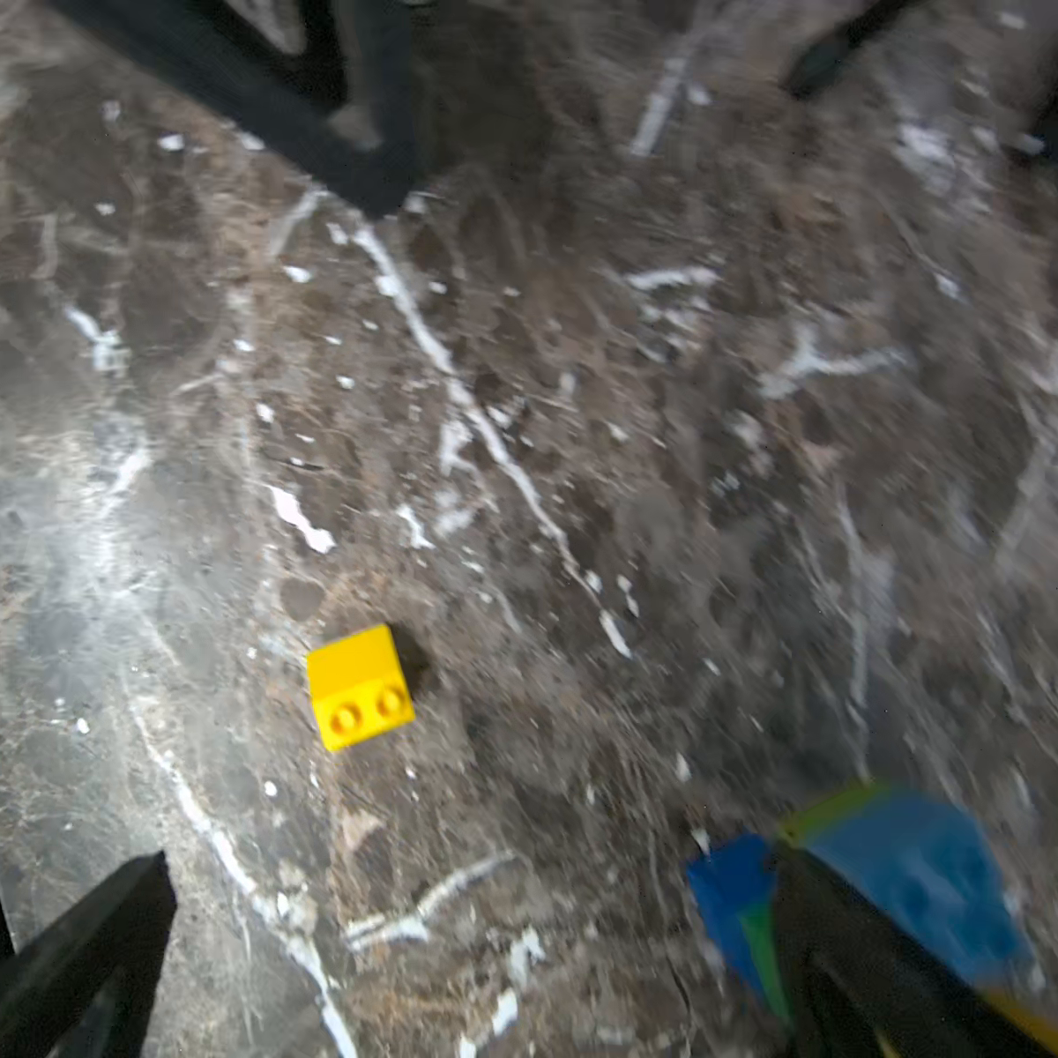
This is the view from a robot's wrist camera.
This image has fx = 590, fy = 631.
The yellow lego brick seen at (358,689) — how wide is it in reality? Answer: roughly 0.03 m
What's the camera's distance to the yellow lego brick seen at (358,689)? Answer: Somewhere near 0.20 m.
